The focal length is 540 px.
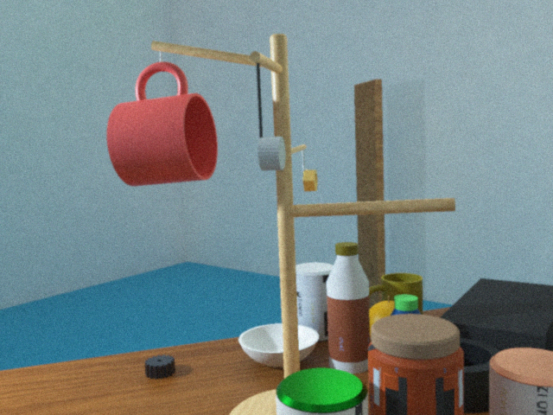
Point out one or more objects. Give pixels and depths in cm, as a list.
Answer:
- nut (310, 180): 64.4 cm
- bottle (348, 311): 70.0 cm
- jar (416, 367): 42.1 cm
- gear (160, 367): 71.6 cm

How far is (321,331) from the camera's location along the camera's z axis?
81.9 centimetres

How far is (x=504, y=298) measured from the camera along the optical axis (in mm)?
807

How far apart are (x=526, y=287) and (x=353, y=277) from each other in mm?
341

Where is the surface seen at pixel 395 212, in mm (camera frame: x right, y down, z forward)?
(115, 5, 521)

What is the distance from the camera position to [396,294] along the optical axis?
2.827 feet

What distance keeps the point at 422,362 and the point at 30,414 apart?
0.474m

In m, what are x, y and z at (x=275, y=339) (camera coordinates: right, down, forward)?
(-0.002, 0.197, 0.807)

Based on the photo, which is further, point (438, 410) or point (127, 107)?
point (127, 107)

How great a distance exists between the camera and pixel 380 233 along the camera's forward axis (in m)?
2.759

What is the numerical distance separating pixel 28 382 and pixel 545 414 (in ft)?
2.056

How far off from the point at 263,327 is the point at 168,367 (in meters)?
0.155

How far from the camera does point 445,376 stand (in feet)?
1.387

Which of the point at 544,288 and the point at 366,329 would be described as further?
the point at 544,288

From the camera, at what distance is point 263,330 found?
31.86 inches

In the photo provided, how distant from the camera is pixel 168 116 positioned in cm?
52.5

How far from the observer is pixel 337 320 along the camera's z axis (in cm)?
70.8

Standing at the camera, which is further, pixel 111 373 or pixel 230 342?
pixel 230 342
